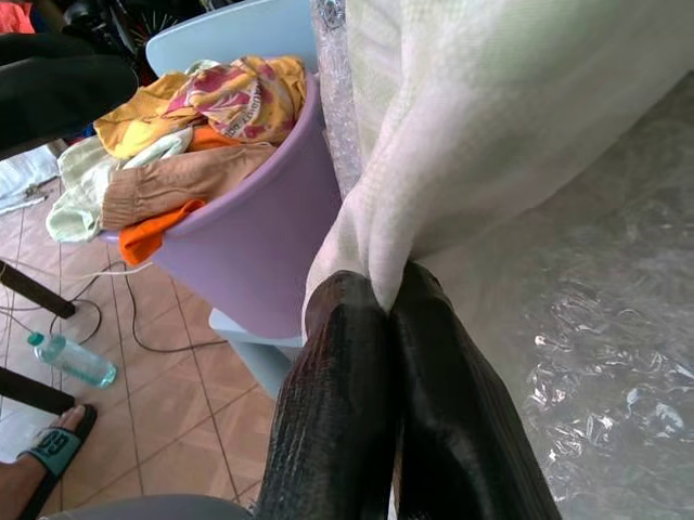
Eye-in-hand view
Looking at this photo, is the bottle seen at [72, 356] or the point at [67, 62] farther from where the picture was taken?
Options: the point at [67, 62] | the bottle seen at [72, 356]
the bottle seen at [72, 356]
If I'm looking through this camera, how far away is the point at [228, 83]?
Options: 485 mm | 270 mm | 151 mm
485 mm
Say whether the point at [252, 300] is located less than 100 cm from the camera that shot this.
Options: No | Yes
Yes
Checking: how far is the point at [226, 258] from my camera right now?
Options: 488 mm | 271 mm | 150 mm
488 mm
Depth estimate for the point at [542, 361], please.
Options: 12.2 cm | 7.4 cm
12.2 cm
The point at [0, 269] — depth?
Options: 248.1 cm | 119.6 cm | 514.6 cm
119.6 cm
